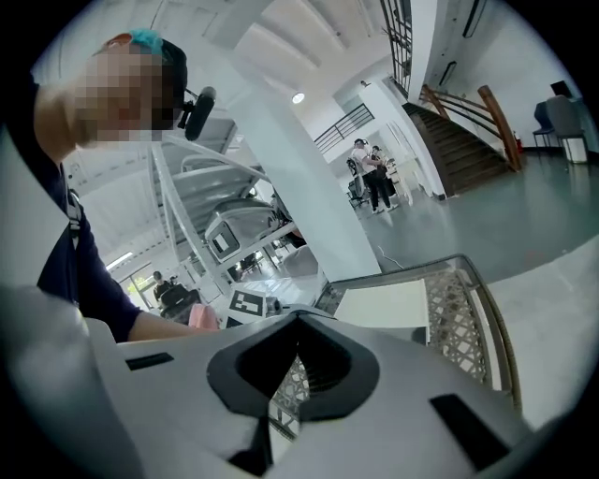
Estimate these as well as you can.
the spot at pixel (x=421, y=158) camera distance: 1.47 m
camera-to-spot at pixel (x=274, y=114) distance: 0.52 m
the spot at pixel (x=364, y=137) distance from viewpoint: 3.63 m
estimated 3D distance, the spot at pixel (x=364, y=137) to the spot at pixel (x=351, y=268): 4.83 m
